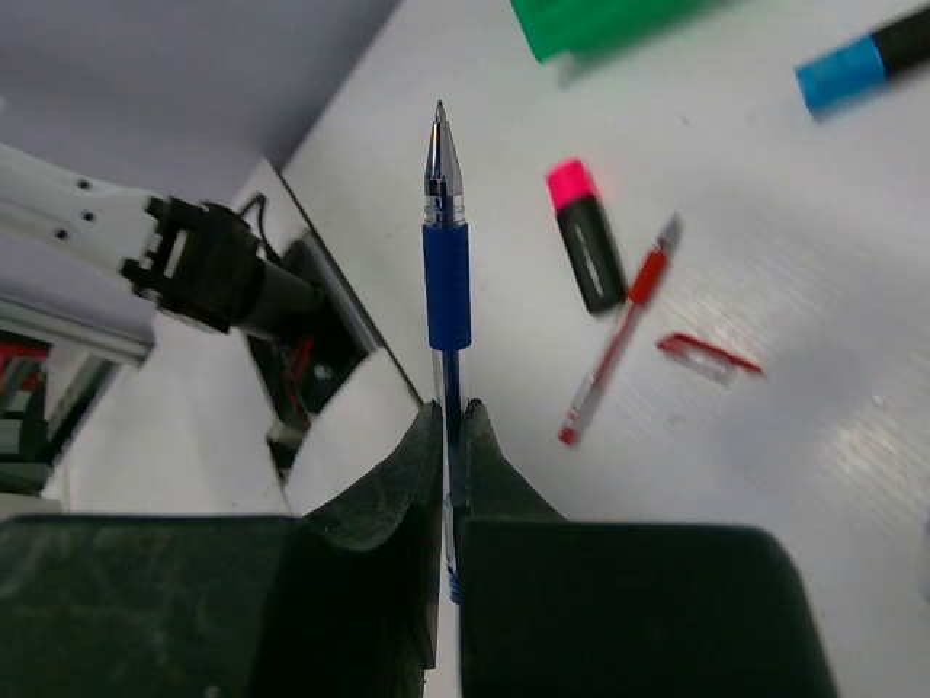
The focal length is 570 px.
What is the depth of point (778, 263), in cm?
26.9
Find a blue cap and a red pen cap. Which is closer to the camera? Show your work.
Blue cap: pixel (847, 71), depth ~ 26.3 cm
Red pen cap: pixel (570, 181), depth ~ 35.0 cm
Comparison: 26.3 < 35.0
Closer: blue cap
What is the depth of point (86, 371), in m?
0.901
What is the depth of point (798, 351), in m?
0.250
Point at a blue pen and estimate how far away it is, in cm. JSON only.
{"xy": [443, 229], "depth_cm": 12.5}
